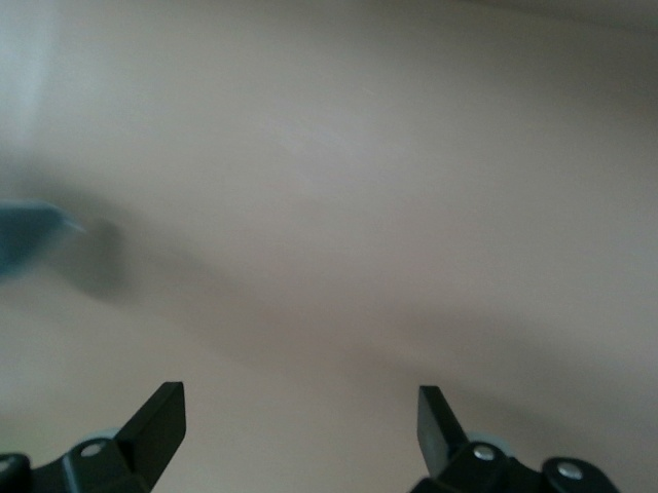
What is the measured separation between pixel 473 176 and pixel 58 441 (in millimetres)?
721

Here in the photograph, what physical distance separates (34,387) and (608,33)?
89.7 cm

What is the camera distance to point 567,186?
0.41 metres

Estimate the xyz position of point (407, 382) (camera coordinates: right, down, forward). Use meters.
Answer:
(0.089, 0.157, 0.463)

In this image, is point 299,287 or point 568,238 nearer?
point 568,238

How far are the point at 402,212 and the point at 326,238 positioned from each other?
0.10 metres

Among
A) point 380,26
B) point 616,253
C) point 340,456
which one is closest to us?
point 616,253

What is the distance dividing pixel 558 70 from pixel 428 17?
0.492ft

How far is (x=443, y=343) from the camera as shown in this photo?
1.475 ft

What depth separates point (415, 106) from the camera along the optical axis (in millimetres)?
448

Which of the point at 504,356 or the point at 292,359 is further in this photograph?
the point at 292,359

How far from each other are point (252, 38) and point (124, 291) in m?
0.39

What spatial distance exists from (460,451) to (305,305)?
392 mm

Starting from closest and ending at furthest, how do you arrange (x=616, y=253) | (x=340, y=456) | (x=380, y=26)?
(x=616, y=253) → (x=380, y=26) → (x=340, y=456)

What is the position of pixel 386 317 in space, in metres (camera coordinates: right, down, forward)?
(0.064, 0.082, 0.466)

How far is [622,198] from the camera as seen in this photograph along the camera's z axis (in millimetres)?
395

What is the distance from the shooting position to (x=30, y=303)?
24.51 inches

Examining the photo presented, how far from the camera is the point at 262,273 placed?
51.0 centimetres

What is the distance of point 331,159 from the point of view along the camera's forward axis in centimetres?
48.0

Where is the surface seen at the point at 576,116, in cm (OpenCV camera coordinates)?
(25.0, -13.5, 40.3)

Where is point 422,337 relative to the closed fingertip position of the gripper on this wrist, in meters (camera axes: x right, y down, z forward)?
(0.114, 0.043, 0.292)

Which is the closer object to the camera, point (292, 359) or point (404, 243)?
point (404, 243)

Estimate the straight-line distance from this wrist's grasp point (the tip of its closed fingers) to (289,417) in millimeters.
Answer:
379

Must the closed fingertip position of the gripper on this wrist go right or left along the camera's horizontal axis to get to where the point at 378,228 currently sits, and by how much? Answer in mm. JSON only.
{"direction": "right", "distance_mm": 66}

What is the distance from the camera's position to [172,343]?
550mm

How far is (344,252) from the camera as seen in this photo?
478 mm

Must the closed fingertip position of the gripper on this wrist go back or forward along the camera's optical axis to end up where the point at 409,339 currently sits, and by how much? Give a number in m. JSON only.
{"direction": "forward", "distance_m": 0.296}
